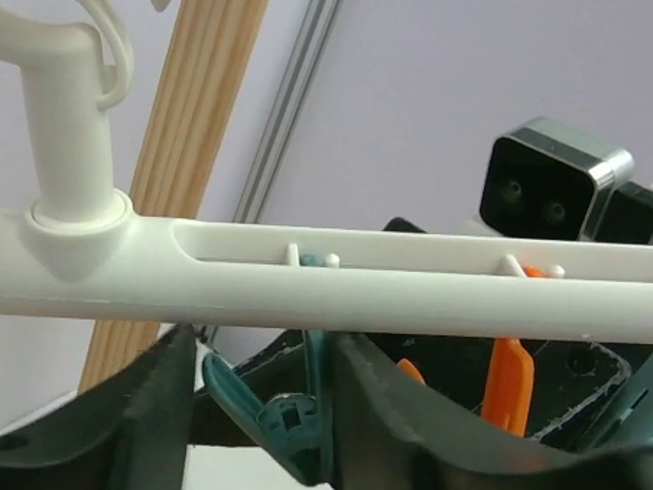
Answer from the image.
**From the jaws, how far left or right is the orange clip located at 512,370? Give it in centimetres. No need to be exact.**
6 centimetres to the right

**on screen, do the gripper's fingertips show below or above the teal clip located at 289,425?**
above

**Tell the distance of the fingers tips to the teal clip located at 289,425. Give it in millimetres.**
26 millimetres

